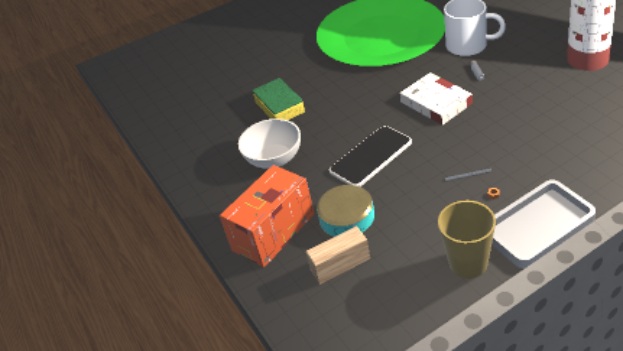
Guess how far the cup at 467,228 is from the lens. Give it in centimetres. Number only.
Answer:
101
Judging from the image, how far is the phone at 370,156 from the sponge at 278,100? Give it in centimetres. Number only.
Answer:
23
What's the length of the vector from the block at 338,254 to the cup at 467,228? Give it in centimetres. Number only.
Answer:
18
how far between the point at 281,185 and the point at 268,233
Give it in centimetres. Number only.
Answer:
7
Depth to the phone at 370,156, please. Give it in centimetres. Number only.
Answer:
120
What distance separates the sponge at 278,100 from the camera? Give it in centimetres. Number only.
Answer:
132
